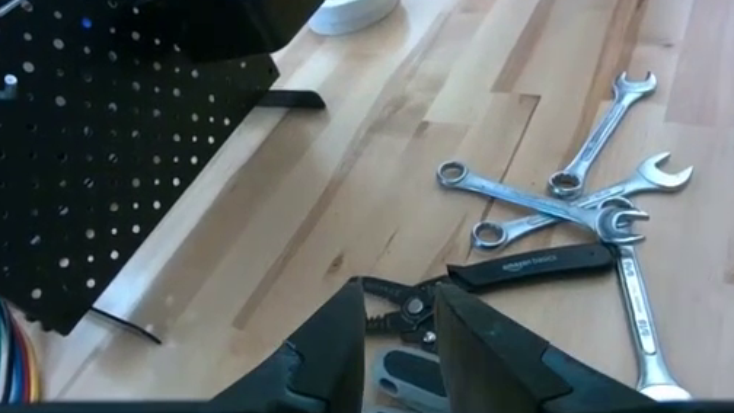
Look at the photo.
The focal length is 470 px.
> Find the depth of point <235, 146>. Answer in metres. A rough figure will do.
The depth is 0.46 m.
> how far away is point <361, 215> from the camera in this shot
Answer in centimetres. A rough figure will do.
35 cm or so.
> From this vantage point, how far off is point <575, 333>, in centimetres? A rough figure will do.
That's 25 cm.
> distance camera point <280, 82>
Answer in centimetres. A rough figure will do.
Depth: 52 cm.
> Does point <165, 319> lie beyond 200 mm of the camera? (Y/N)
Y
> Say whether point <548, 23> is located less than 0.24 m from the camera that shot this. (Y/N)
N
